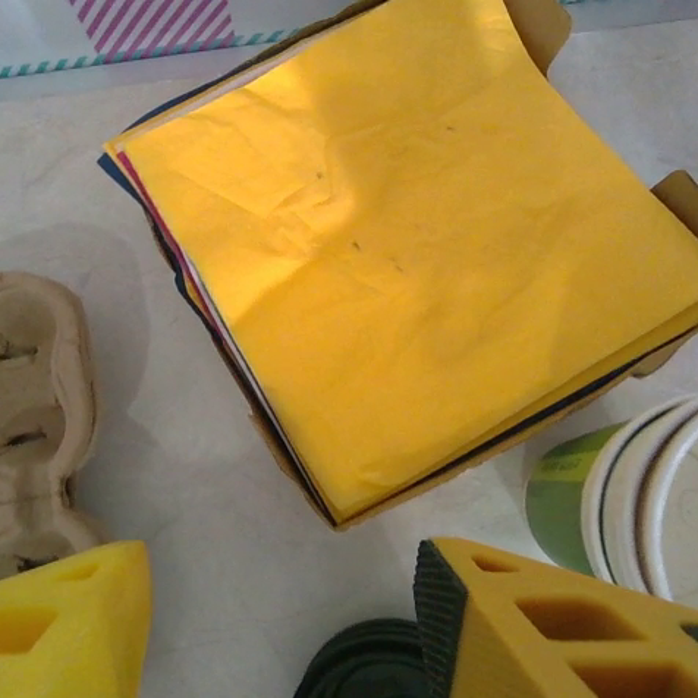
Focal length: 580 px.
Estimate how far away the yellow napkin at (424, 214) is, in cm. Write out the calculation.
True size ≈ 19.7 cm
Edge pixels: (320, 40), (540, 407)
Size in the image = √((540 − 320)² + (407 − 40)²) = 428 px
Depth = focal length × true size / size in the image = 580 × 19.7 / 428 = 26.7 cm
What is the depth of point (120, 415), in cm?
31.0
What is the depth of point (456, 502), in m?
0.287
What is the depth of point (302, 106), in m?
0.270
